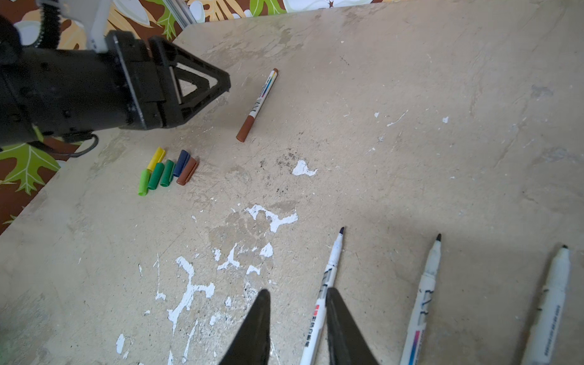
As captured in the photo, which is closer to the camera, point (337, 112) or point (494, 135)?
point (494, 135)

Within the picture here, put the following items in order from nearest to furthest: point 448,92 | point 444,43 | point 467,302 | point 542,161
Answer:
point 467,302 < point 542,161 < point 448,92 < point 444,43

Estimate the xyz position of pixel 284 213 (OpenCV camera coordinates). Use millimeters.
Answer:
(-8, 33, 242)

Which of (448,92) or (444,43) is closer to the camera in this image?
(448,92)

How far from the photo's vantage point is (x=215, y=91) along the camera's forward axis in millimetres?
226

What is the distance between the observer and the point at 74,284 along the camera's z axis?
30.7cm

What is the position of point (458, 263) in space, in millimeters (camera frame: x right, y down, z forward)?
(133, 61, 169)

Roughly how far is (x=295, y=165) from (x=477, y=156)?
18.4 centimetres

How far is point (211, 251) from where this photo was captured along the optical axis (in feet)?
0.83

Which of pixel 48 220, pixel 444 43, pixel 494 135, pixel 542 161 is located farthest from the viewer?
pixel 48 220

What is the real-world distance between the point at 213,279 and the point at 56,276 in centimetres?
28.5

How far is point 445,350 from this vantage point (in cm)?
15.0

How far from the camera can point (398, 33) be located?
31.1 centimetres

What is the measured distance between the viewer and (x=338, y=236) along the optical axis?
205mm

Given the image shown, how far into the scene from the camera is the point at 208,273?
242 millimetres

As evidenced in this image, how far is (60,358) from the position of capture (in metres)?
0.26

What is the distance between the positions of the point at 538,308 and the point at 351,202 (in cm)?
14.4

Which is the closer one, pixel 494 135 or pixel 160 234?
pixel 494 135

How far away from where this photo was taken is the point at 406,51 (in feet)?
0.95

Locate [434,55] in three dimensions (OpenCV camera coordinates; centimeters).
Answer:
(18.5, -15.4, 27.0)

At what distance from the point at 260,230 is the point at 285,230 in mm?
31

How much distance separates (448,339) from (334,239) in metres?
0.10

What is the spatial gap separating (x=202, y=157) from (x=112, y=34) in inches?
7.57
